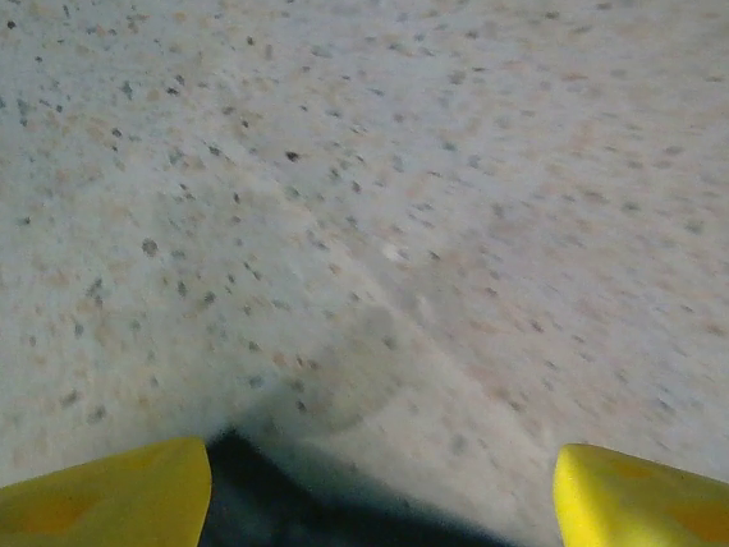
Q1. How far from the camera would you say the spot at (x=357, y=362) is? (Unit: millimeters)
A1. Roughly 132 millimeters

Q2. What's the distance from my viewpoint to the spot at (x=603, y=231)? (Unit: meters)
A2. Roughly 0.150 meters

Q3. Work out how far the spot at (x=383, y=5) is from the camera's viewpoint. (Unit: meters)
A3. Roughly 0.126 meters

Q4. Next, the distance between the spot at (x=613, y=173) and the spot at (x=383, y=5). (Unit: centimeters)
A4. Roughly 8.3 centimeters

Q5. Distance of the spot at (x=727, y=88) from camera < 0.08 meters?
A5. No

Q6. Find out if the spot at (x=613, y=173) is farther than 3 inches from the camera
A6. Yes

